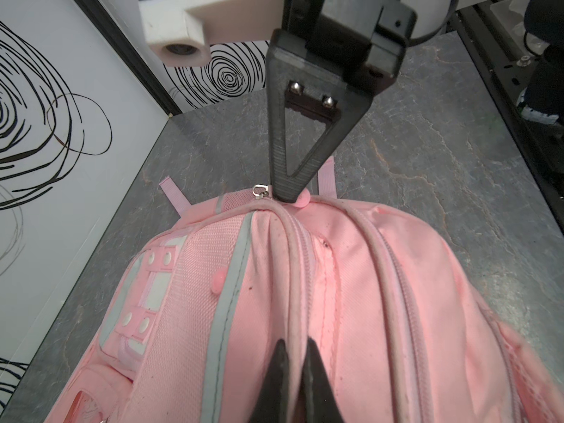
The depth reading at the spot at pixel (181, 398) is 12.4 centimeters.
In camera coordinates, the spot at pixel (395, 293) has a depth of 10.2 centimeters.
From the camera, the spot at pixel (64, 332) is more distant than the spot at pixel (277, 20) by 25.9 centimeters.
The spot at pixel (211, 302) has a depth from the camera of 13.5 centimeters.
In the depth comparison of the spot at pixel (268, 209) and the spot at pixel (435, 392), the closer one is the spot at pixel (435, 392).
